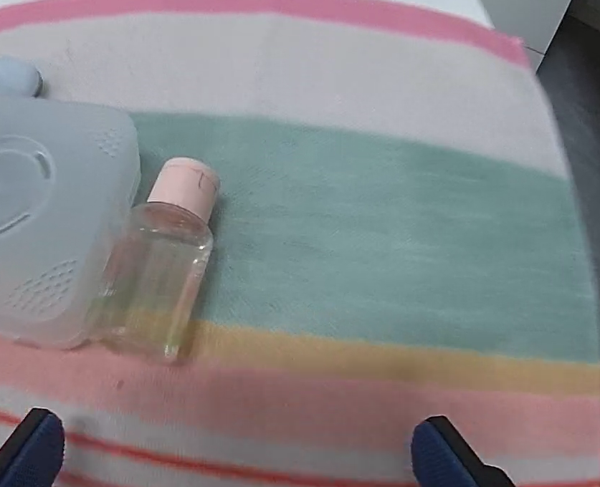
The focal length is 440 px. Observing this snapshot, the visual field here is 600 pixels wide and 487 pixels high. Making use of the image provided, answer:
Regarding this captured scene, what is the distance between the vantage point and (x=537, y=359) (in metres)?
0.136

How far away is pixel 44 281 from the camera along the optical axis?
112 millimetres

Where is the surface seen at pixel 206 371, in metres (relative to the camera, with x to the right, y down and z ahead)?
(-0.028, 0.038, 0.126)

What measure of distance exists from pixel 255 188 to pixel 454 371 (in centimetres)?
9.3

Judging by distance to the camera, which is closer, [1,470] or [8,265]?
[1,470]

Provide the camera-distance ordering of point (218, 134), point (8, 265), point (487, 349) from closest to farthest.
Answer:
1. point (8, 265)
2. point (487, 349)
3. point (218, 134)

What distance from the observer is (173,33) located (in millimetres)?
200

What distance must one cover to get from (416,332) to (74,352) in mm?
110

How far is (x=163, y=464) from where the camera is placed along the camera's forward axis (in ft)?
0.363

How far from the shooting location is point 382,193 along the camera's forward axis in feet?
0.529

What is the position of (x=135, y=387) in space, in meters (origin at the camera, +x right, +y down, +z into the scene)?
(-0.049, 0.043, 0.121)

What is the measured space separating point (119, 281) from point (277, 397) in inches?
2.33

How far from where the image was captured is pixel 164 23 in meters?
0.204

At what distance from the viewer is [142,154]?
0.528 feet

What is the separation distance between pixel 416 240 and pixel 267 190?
0.056 m

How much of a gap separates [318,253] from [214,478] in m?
0.079

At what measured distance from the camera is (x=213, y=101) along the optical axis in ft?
0.581

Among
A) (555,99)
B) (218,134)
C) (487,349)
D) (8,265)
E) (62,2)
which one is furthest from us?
(555,99)

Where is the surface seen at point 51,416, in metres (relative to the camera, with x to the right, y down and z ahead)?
(-0.063, 0.044, 0.093)

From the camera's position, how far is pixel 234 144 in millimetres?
166

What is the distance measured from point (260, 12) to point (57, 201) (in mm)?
154

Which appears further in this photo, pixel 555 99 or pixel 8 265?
pixel 555 99
